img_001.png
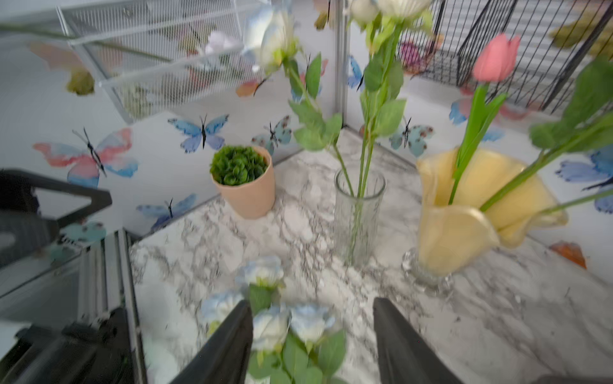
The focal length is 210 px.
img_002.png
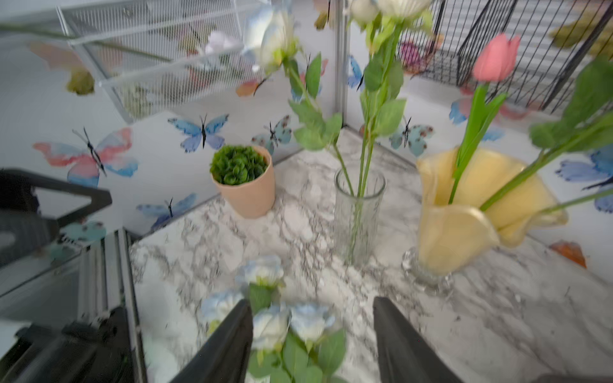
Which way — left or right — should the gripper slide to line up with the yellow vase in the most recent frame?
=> right
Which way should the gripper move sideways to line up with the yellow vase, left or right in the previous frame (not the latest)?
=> right
